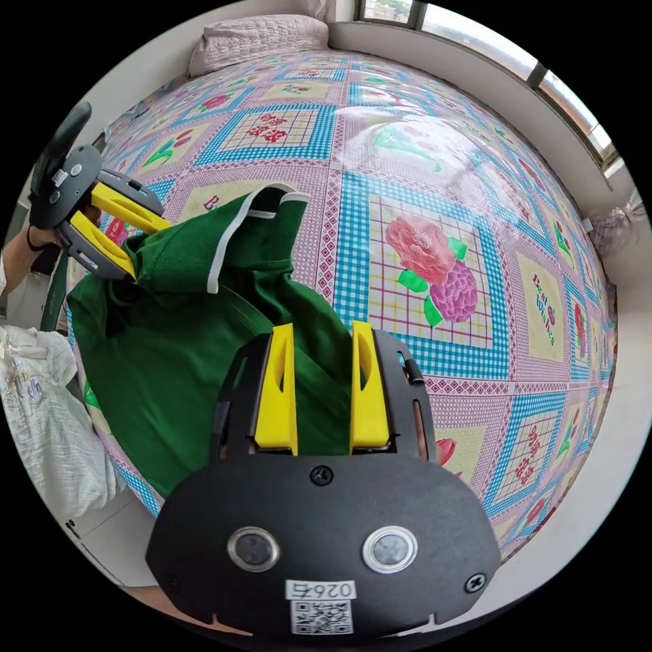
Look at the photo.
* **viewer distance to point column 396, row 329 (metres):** 0.179
